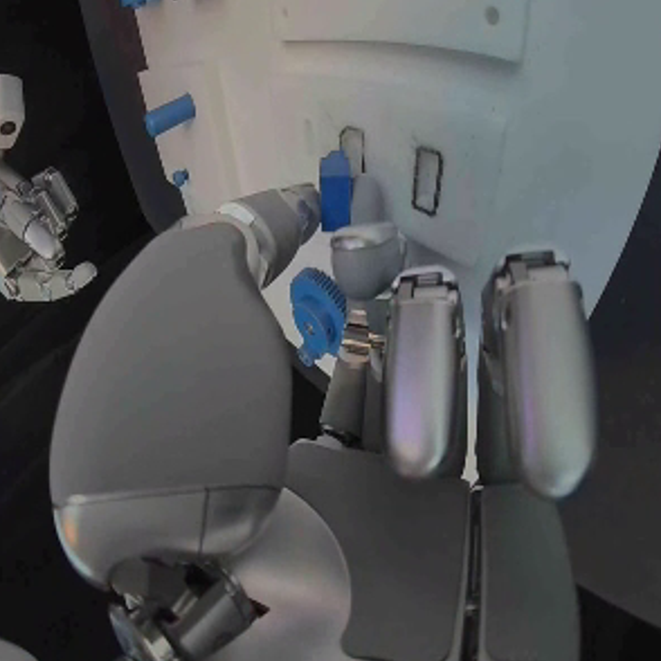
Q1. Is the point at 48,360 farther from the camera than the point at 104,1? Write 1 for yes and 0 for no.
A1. 1

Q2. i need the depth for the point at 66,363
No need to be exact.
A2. Approximately 63 cm

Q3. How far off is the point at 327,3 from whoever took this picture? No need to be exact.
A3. Approximately 9 cm

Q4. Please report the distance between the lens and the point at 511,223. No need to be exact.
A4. Approximately 10 cm

